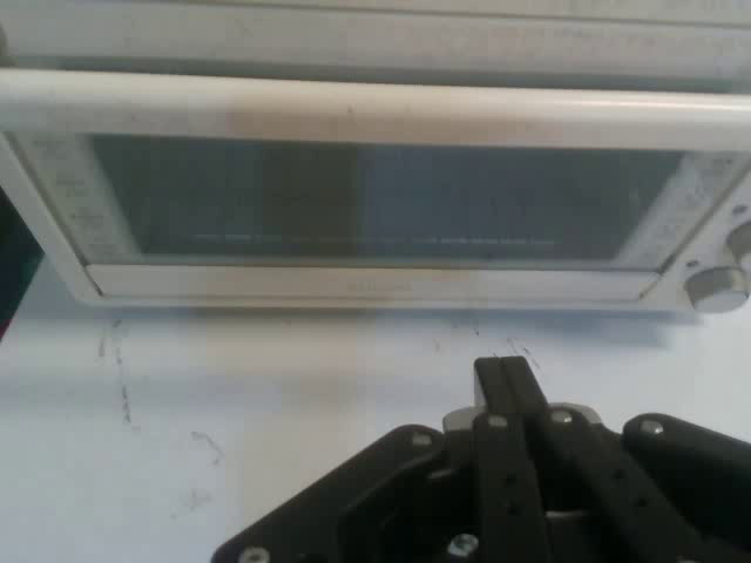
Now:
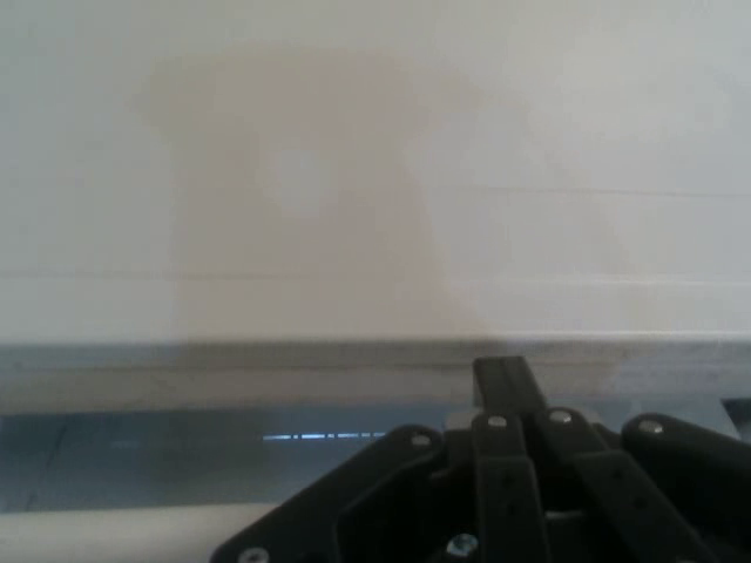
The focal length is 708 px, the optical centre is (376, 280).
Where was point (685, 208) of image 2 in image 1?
out of view
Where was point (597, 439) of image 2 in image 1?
on the gripper
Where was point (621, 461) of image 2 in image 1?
on the gripper
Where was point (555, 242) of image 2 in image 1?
out of view
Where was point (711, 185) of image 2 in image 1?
out of view
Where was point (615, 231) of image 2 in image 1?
out of view
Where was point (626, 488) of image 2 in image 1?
on the gripper
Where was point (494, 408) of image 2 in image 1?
on the gripper
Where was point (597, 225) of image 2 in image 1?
out of view
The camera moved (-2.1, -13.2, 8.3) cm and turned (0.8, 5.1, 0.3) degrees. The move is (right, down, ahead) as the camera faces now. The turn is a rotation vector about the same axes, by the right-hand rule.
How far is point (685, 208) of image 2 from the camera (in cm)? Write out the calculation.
In image 1: out of view, so can't triangulate
Estimated depth: about 24.3 cm
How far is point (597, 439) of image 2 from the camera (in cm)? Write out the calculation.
In image 1: it moves with the camera, so can't triangulate
Estimated depth: about 13.0 cm
